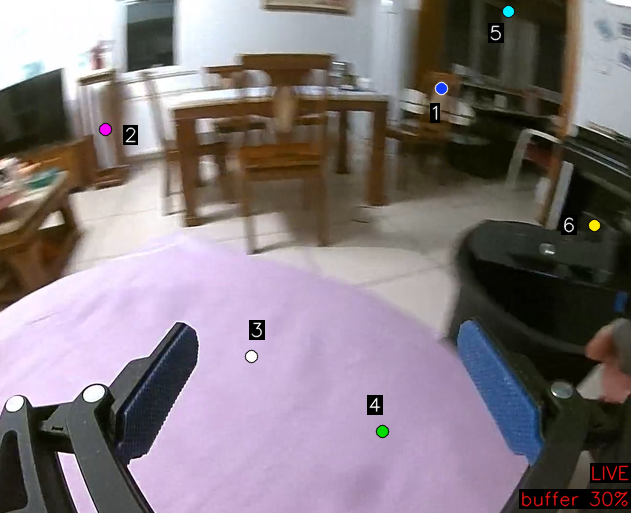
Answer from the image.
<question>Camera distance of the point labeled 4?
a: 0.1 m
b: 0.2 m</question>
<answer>b</answer>
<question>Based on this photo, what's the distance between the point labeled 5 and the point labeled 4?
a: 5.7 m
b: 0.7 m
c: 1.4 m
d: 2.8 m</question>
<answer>a</answer>
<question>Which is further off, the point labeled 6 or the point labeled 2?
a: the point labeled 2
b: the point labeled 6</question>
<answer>a</answer>
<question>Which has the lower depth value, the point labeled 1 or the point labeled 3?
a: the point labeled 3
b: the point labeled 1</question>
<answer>a</answer>
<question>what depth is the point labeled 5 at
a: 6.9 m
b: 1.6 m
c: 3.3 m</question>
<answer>c</answer>
